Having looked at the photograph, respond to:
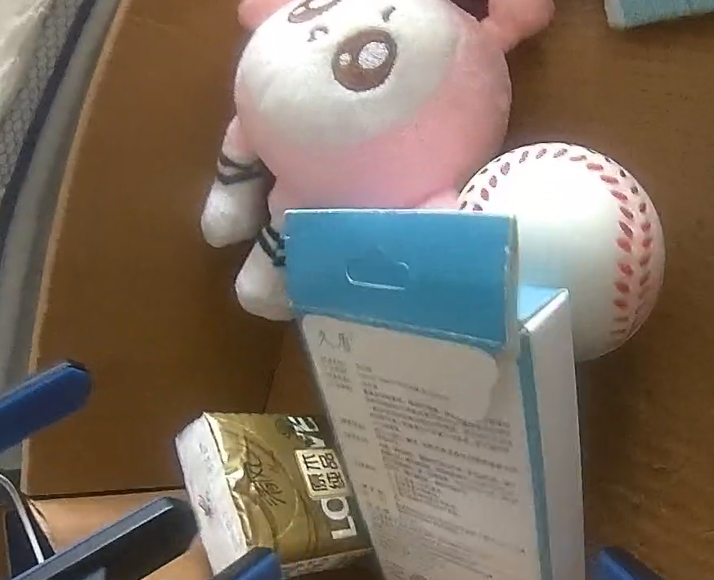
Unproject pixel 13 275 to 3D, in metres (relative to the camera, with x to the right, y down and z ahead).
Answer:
(-0.261, -0.023, 0.413)

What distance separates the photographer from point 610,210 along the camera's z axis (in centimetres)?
12.7

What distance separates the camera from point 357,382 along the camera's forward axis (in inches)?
5.85

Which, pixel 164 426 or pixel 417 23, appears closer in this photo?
pixel 417 23

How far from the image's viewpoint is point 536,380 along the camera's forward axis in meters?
0.117

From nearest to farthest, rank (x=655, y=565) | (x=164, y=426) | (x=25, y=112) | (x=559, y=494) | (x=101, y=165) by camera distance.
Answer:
(x=559, y=494) < (x=655, y=565) < (x=101, y=165) < (x=164, y=426) < (x=25, y=112)

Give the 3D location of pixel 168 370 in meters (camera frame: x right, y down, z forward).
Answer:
(-0.076, 0.030, 0.236)

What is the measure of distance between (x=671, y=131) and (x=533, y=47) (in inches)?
2.38

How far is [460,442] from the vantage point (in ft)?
0.433

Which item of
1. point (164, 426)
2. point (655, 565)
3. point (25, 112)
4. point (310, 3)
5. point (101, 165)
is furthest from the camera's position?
point (25, 112)

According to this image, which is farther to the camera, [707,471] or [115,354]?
[115,354]

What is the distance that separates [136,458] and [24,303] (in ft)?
0.977

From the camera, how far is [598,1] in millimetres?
182

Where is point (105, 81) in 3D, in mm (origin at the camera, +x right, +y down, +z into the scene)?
(-88, -76, 193)

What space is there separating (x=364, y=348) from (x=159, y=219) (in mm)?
116

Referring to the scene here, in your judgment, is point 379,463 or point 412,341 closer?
point 412,341

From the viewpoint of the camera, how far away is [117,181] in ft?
0.674

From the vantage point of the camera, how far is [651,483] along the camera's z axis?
15.2cm

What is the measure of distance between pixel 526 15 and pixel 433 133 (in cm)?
6.6

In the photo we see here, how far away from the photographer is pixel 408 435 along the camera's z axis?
14.3 centimetres

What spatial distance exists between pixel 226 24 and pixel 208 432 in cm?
14.9

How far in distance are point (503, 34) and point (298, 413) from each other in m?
0.170

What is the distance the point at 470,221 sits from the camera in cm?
11.2
